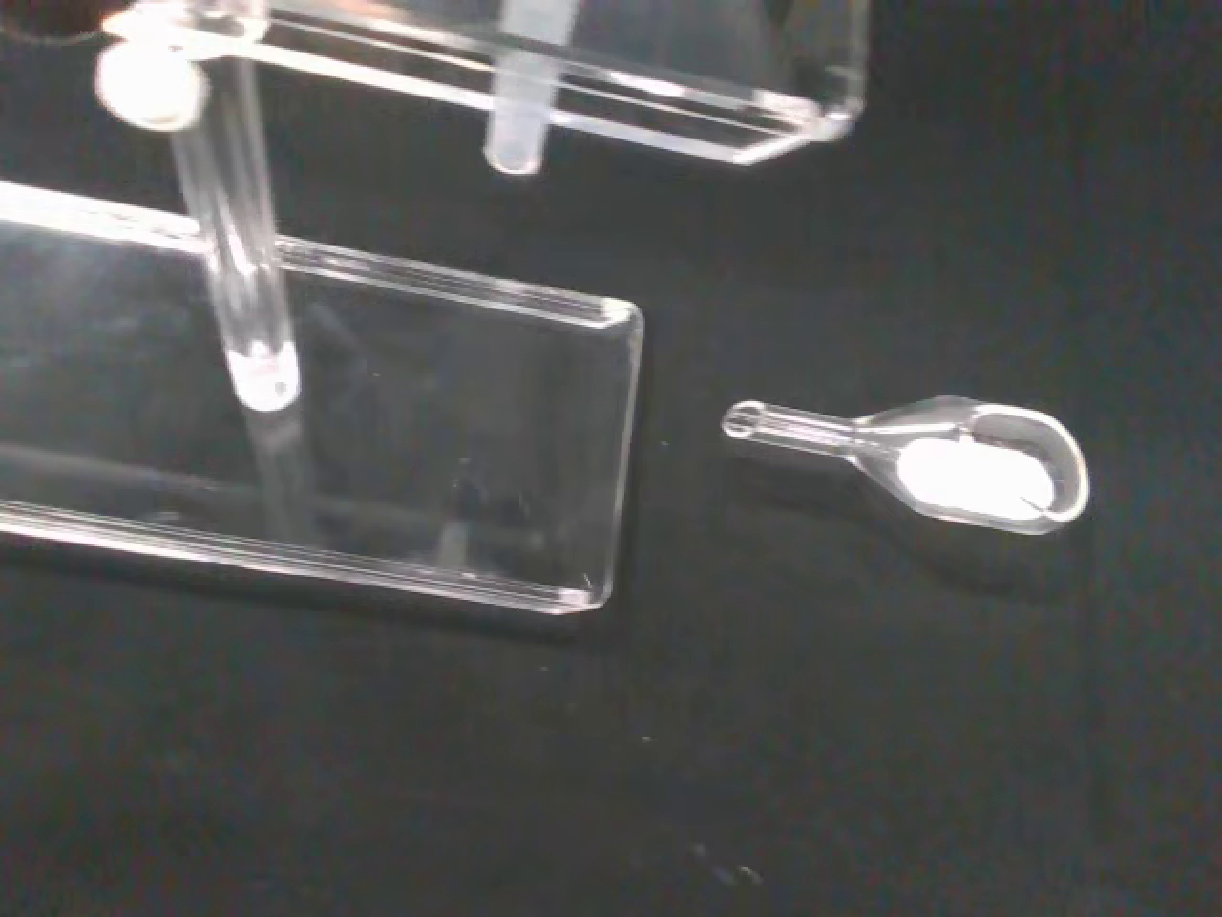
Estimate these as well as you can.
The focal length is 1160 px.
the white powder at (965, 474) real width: 0.8 inches.
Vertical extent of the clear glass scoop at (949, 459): 1.0 inches.
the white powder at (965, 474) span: 1.8 inches.
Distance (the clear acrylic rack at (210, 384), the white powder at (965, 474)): 8.4 inches.
